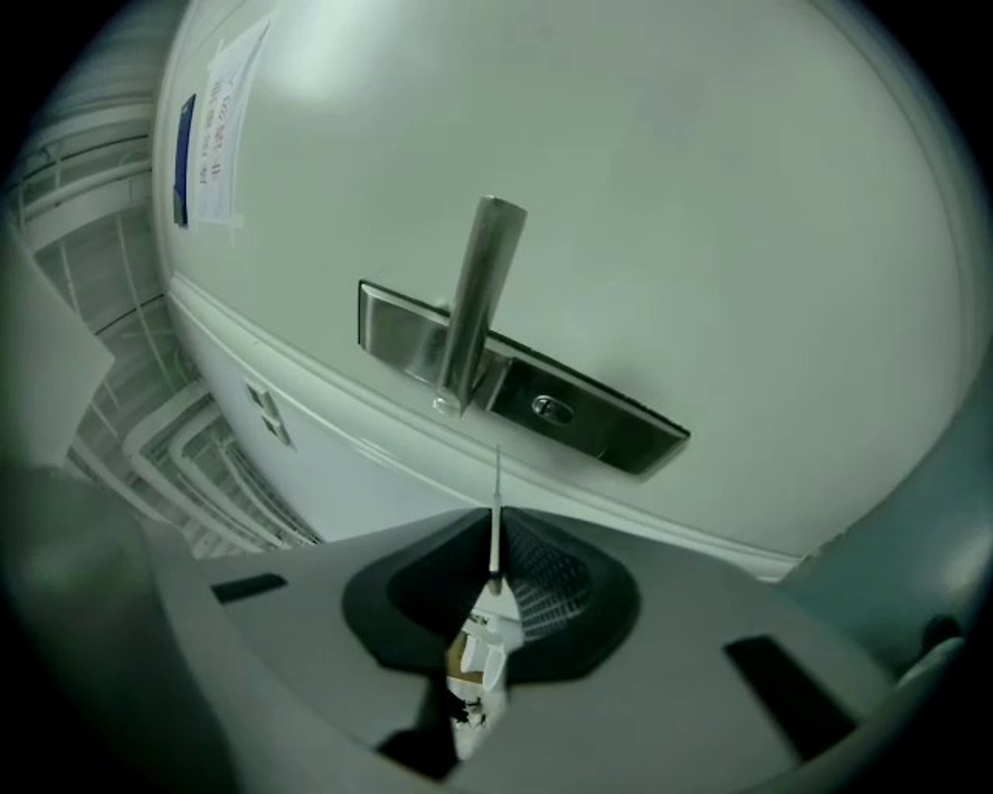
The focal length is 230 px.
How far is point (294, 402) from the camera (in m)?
0.309
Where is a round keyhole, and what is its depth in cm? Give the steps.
Position in the image: (546, 407)
Endpoints: (532, 401), (571, 420)
Span in pixels = √((571 - 532)² + (420 - 401)²) = 43 px
True span ≈ 3.9 cm
Depth = focal length · true span / span in pixels = 230 · 3.9 / 43 = 20.9 cm
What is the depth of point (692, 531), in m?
0.269
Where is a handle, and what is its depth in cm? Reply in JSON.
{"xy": [474, 303], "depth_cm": 11.4}
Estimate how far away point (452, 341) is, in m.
0.129
